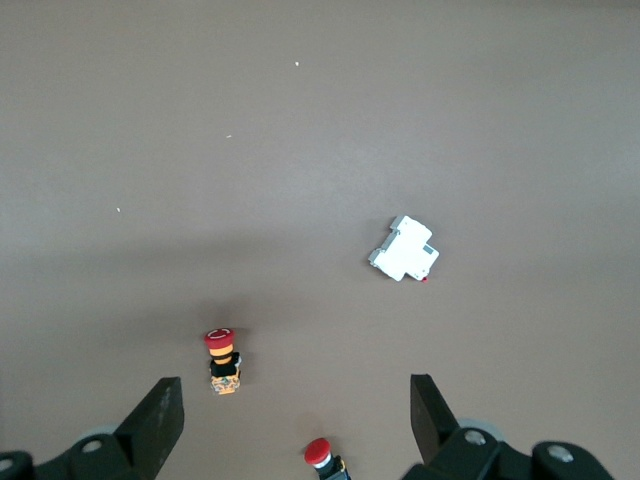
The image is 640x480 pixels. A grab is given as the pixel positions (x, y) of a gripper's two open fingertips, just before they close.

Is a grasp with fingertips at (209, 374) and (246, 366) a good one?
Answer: Yes

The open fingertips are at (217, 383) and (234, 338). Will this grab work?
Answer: No

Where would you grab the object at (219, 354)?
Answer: [[203, 362], [247, 354]]

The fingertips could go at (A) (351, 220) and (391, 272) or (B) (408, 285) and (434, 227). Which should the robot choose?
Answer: B

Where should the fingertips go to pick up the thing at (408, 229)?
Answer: [[380, 276], [396, 211]]

